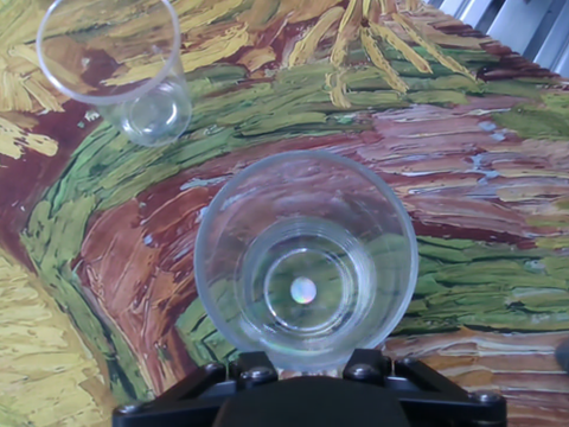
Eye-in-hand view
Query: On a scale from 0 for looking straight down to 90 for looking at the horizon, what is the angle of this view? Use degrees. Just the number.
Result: 16
